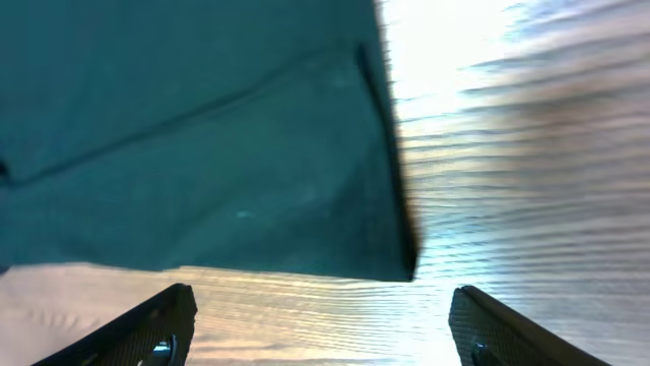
the garment at pixel (197, 142) fingertip range (centimeters) = 15.5
